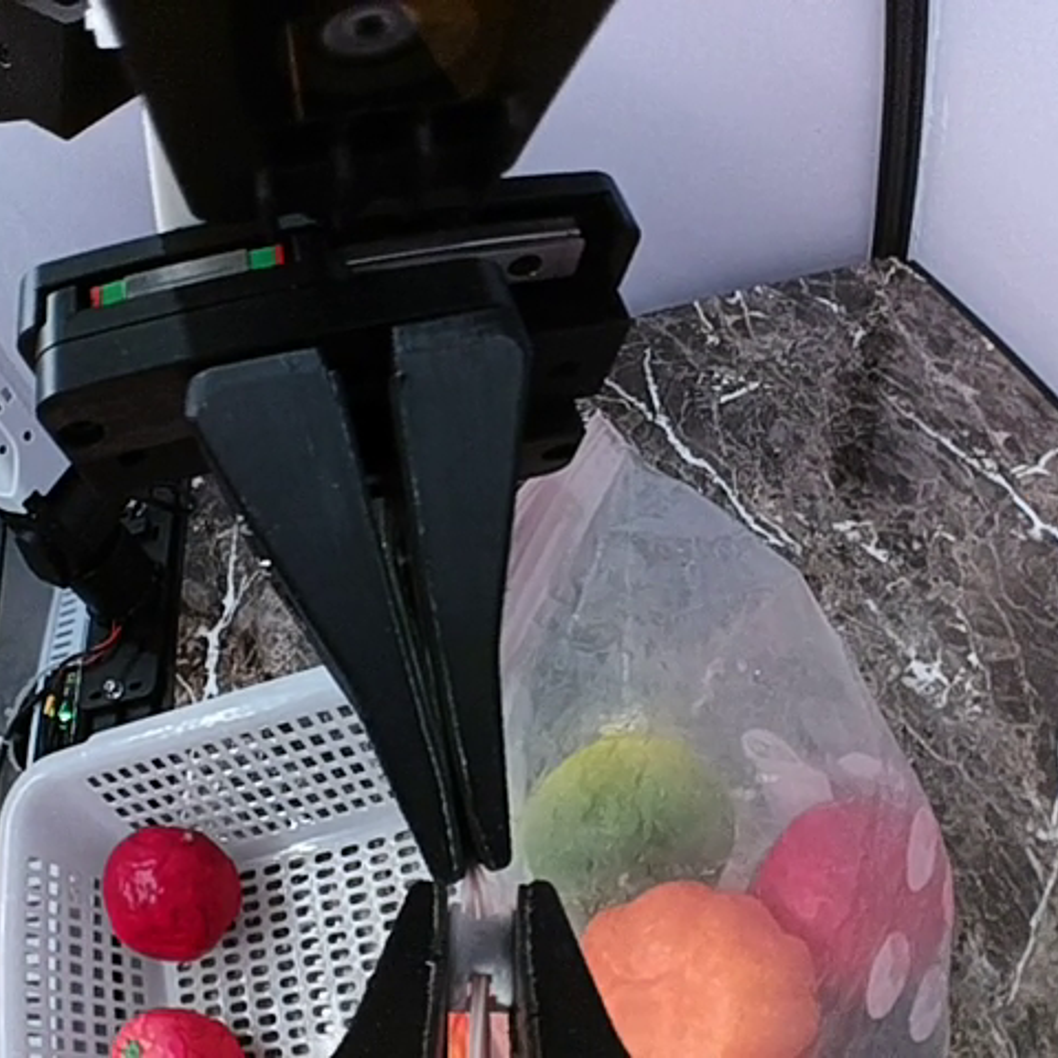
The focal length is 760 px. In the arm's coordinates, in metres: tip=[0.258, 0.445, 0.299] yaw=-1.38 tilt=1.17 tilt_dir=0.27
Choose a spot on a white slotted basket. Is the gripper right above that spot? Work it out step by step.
White slotted basket: pixel (267, 765)
Spot straight below the gripper: (482, 913)
Offset right in the picture ≈ -0.149 m
Offset up in the picture ≈ 0.124 m
Picture right, in the arm's axes = (cos(yaw), sin(yaw)) = (cos(-1.38), sin(-1.38)) = (0.190, -0.982)
Picture up, in the arm's axes = (-sin(yaw), cos(yaw)) = (0.982, 0.190)
Move = offset right × picture right + offset up × picture up = -0.149 × (0.190, -0.982) + 0.124 × (0.982, 0.190) = (0.093, 0.170) m
Target = tip + move = (0.258, 0.445) + (0.093, 0.170) = (0.351, 0.615) m
Length of the move = √(0.093² + 0.170²) = 0.194 m
Lined up (within 0.02 m)? 0.194 ≥ 0.02, so no
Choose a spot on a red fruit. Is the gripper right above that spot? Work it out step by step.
Red fruit: pixel (170, 880)
Spot straight below the gripper: (482, 913)
Offset right in the picture ≈ -0.193 m
Offset up in the picture ≈ 0.060 m
Picture right, in the arm's axes = (cos(yaw), sin(yaw)) = (cos(-1.38), sin(-1.38)) = (0.190, -0.982)
Picture up, in the arm's axes = (-sin(yaw), cos(yaw)) = (0.982, 0.190)
Move = offset right × picture right + offset up × picture up = -0.193 × (0.190, -0.982) + 0.060 × (0.982, 0.190) = (0.022, 0.201) m
Target = tip + move = (0.258, 0.445) + (0.022, 0.201) = (0.280, 0.646) m
Length of the move = √(0.022² + 0.201²) = 0.202 m
Lined up (within 0.02 m)? 0.202 ≥ 0.02, so no
